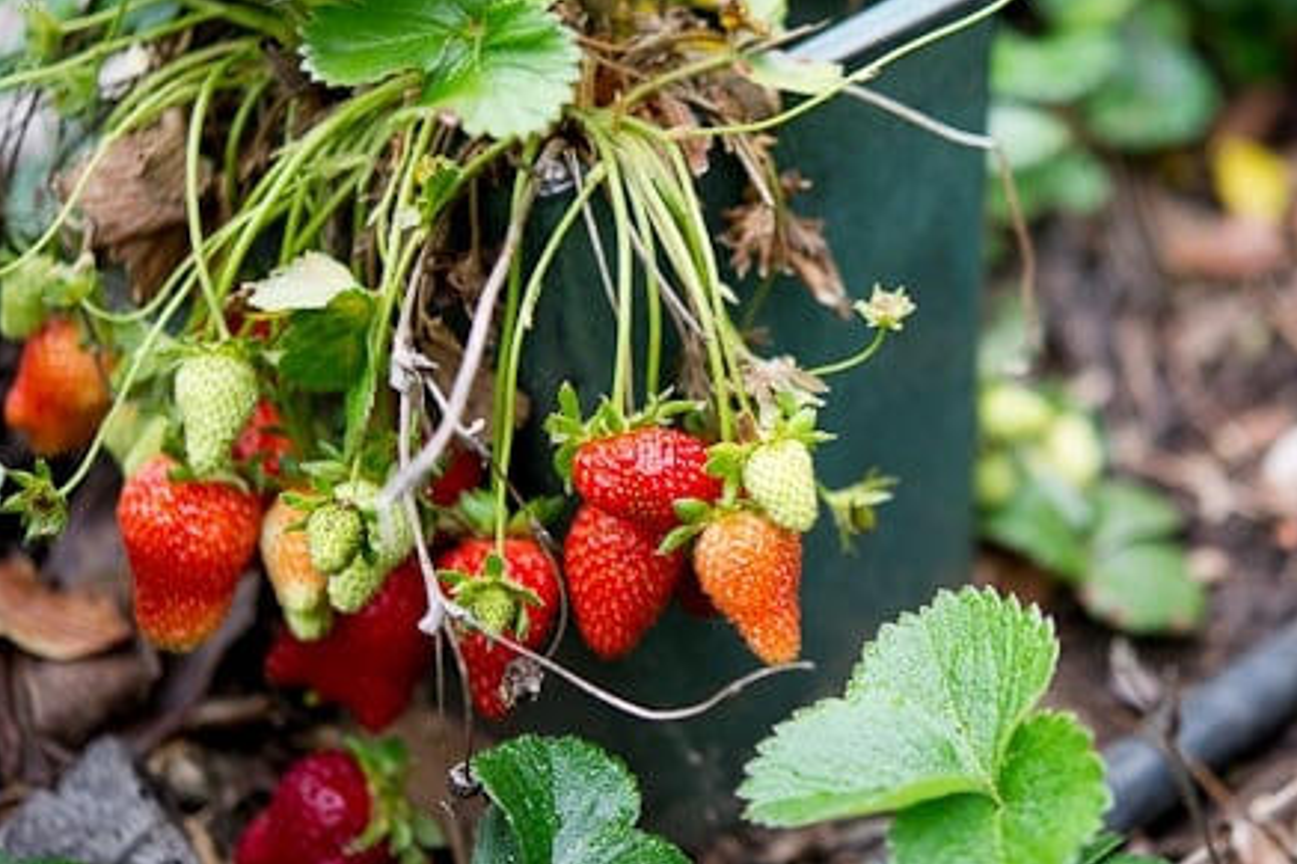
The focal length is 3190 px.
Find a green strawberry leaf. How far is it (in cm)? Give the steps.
Position in the image: (909, 717)
Opposite edges: (752, 817), (1049, 624)
Size in the image = sqrt((1049 - 752)^2 + (817 - 624)^2) = 354 px
Physical size: about 6.4 cm
Distance = focal length * physical size / size in the image = 3190 * 6.4 / 354 = 57.7 cm
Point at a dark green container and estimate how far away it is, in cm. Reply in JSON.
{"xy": [874, 408], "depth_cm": 72.1}
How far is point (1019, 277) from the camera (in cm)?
94.9
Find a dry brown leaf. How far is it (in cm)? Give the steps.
Position in the image: (140, 203)
Opposite edges: (135, 295), (146, 129)
Size in the image = sqrt((146 - 135)^2 + (295 - 129)^2) = 166 px
Physical size: about 3.5 cm
Distance = focal length * physical size / size in the image = 3190 * 3.5 / 166 = 67.3 cm
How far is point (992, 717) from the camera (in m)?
0.58
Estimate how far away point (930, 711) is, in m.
0.58
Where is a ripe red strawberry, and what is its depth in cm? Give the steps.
Position in the image: (185, 550)
Opposite edges: (179, 467), (185, 651)
Size in the image = sqrt((185 - 179)^2 + (651 - 467)^2) = 184 px
Physical size: about 3.6 cm
Distance = focal length * physical size / size in the image = 3190 * 3.6 / 184 = 62.4 cm
